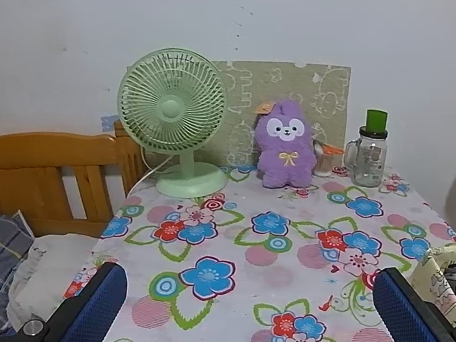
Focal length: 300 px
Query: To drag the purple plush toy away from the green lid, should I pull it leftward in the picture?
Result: yes
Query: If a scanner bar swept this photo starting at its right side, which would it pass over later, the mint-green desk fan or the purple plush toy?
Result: the mint-green desk fan
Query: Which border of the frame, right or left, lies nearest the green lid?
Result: right
